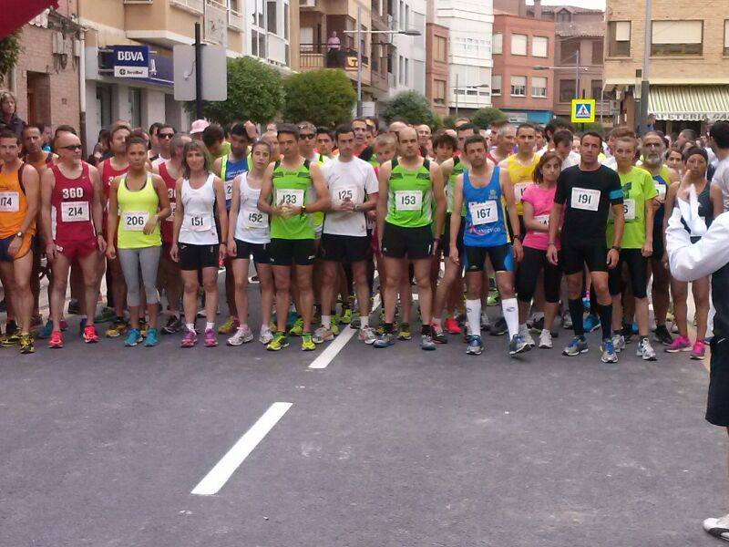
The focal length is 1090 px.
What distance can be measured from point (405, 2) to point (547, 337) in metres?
66.0

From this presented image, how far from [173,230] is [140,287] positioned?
0.61 m

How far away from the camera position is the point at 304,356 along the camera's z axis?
9328 mm

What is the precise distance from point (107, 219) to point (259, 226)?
155cm

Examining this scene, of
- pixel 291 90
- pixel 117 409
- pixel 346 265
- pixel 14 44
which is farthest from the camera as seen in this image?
pixel 291 90

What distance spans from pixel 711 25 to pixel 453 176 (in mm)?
40141

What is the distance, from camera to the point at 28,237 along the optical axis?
982 cm

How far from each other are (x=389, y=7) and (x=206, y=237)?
6095cm

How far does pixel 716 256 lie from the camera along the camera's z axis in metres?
4.59

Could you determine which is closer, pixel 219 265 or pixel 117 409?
pixel 117 409

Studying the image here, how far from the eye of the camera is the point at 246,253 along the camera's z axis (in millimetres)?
9938

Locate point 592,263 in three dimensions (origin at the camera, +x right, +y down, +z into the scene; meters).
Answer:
(1.92, -0.09, 9.22)

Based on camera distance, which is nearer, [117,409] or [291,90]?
[117,409]

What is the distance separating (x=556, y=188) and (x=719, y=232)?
5.00m

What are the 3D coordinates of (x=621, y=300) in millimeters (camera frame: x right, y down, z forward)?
(2258, 237, 9633)

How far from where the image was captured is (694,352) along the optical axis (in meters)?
9.37

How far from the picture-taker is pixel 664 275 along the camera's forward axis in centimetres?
1009

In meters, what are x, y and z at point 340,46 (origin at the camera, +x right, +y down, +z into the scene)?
(-1.10, -10.33, 49.91)

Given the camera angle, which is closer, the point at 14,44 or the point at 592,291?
the point at 592,291

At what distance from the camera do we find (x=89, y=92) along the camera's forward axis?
84.6ft

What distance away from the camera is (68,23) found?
24078 mm

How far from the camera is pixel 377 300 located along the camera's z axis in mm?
12656

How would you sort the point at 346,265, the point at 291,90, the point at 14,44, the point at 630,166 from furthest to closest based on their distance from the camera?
the point at 291,90 > the point at 14,44 > the point at 346,265 > the point at 630,166
